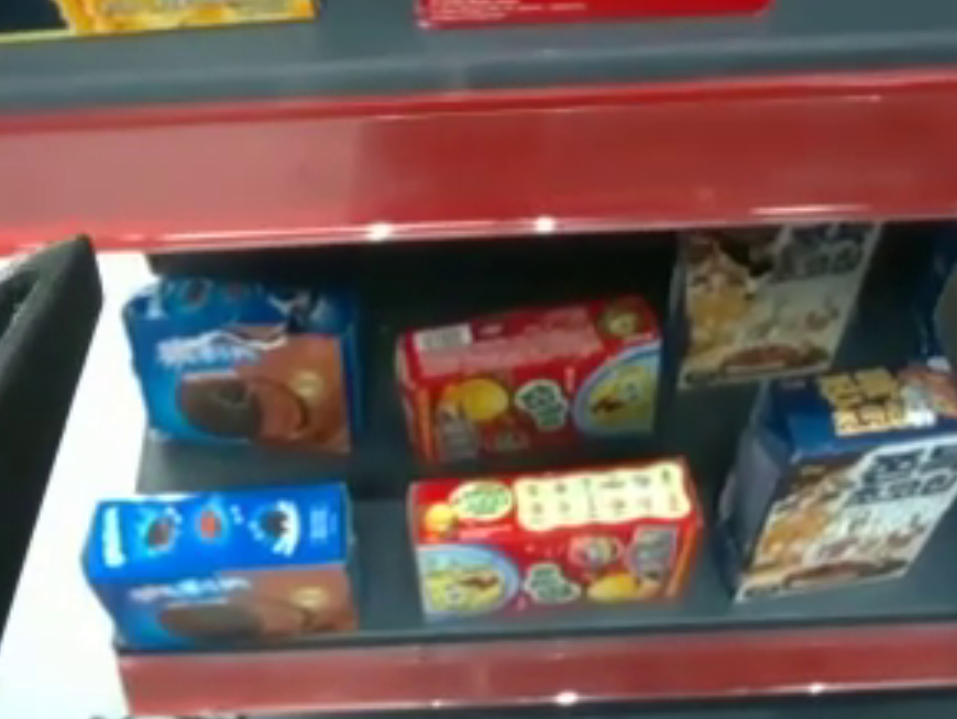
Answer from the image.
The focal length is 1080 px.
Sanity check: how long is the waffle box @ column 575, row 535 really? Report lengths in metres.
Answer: 0.147 metres
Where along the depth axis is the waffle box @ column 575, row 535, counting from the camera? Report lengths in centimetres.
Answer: 55.7 centimetres
